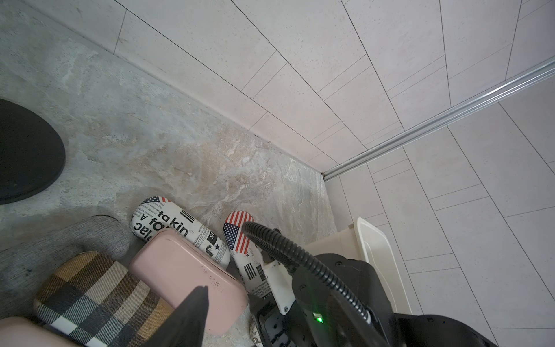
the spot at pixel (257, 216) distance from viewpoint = 44 cm
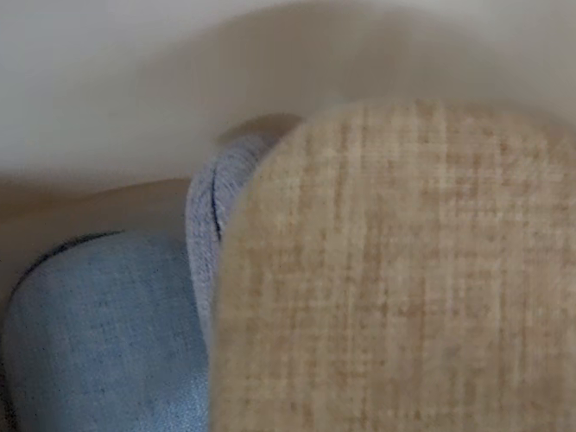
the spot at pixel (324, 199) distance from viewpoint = 8 cm
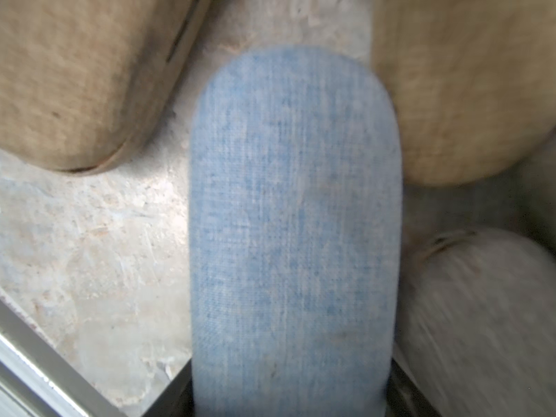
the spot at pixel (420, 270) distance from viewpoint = 8 cm
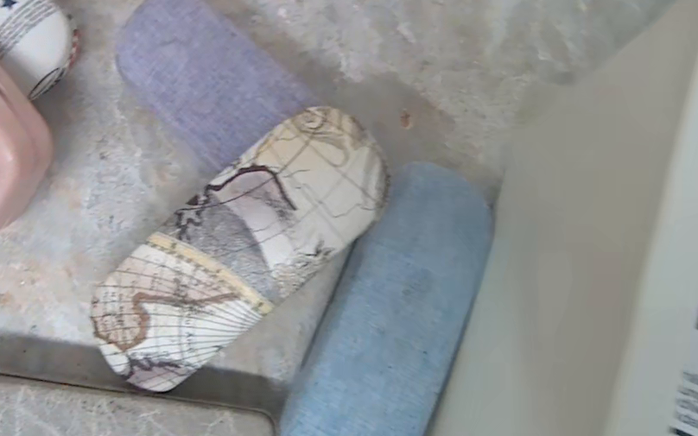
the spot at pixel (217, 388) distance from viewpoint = 31 cm
